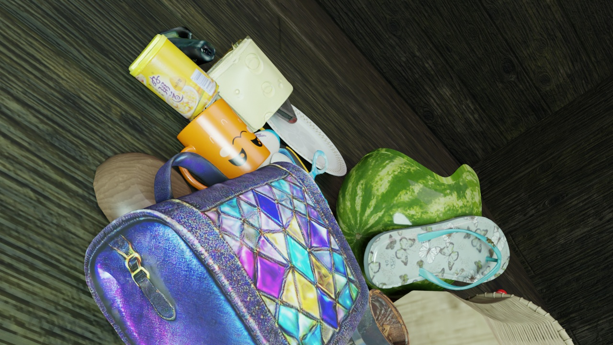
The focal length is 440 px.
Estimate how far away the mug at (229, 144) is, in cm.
56.5
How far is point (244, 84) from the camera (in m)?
0.66
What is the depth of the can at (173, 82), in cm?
59.2
